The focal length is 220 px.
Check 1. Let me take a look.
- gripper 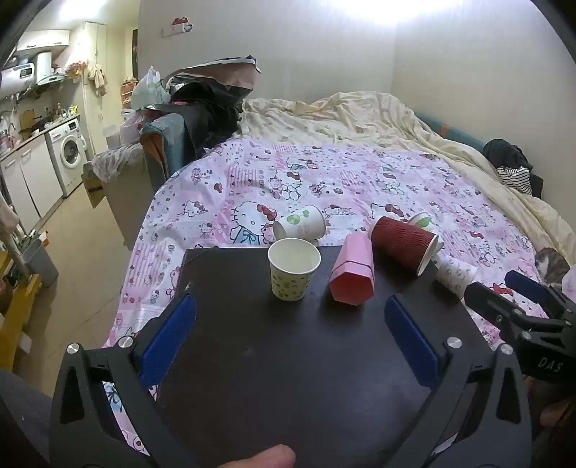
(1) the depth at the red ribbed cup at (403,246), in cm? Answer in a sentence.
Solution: The z-distance from the camera to the red ribbed cup at (403,246) is 36.0cm.
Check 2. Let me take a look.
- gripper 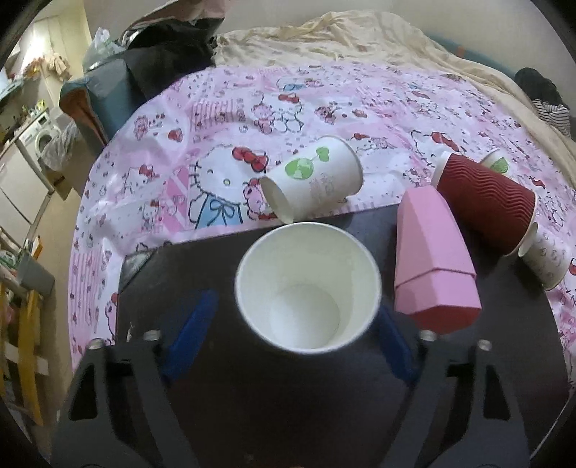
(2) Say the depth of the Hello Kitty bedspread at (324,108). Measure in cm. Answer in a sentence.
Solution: Measured from the camera, the Hello Kitty bedspread at (324,108) is 35.8cm away.
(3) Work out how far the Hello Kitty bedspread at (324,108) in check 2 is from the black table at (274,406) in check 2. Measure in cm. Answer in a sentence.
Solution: The black table at (274,406) in check 2 lies at a distance from the Hello Kitty bedspread at (324,108) in check 2 of about 42.7cm.
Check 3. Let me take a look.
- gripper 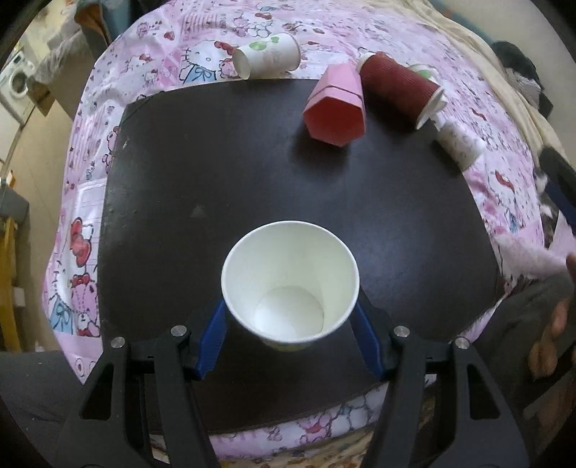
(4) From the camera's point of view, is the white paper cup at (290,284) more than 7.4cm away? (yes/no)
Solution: Yes
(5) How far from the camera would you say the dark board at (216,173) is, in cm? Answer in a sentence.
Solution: Looking through the camera, the dark board at (216,173) is about 20.8cm away.
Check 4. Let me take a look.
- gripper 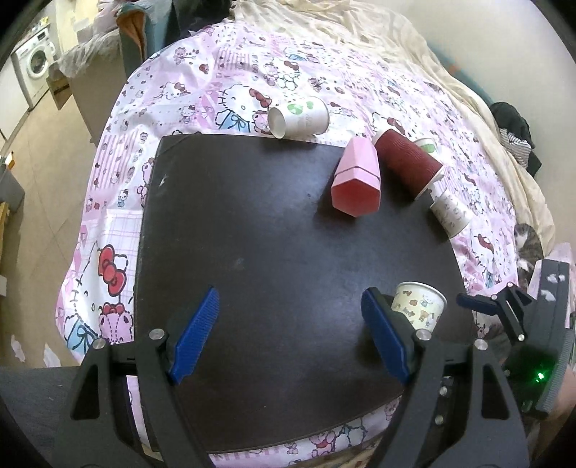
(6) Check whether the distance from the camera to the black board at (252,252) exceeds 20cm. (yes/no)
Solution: Yes
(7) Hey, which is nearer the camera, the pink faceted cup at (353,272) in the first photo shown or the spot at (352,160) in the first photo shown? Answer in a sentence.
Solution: Of the pink faceted cup at (353,272) in the first photo shown and the spot at (352,160) in the first photo shown, the shallower in depth is the pink faceted cup at (353,272) in the first photo shown.
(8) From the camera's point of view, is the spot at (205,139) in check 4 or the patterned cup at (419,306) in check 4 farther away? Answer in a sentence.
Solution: Seen from the camera, of the patterned cup at (419,306) in check 4 and the spot at (205,139) in check 4 the further one is the spot at (205,139) in check 4.
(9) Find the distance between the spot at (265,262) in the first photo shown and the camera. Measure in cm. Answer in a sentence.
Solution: The estimated depth of the spot at (265,262) in the first photo shown from the camera is 37.6cm.
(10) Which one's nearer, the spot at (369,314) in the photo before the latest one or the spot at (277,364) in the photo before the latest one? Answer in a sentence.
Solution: Between the spot at (369,314) in the photo before the latest one and the spot at (277,364) in the photo before the latest one, the one more in the foreground is the spot at (369,314) in the photo before the latest one.
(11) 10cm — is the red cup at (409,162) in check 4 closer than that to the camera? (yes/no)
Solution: No
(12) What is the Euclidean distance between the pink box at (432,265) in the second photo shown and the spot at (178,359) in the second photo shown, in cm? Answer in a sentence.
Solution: Taking depth into account, the pink box at (432,265) in the second photo shown and the spot at (178,359) in the second photo shown are 14.3cm apart.
